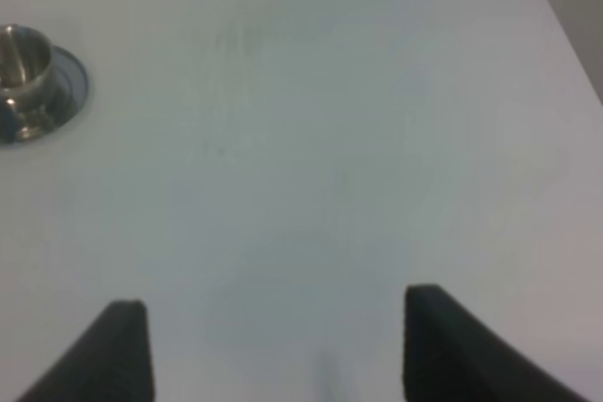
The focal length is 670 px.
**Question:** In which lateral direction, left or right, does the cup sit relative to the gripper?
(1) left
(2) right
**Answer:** 1

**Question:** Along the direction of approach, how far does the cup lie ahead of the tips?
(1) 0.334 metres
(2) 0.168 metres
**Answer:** 1

